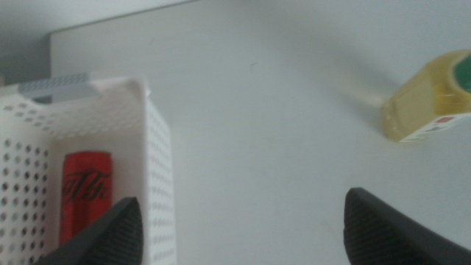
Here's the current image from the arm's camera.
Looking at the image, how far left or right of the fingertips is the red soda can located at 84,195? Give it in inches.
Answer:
Maybe 7 inches to the left.
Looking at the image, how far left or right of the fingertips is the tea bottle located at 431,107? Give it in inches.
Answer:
Maybe 7 inches to the right.
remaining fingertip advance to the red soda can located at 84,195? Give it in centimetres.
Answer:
Around 21 centimetres to go.
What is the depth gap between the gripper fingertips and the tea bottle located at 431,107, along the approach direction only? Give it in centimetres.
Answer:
That'd be 20 centimetres.
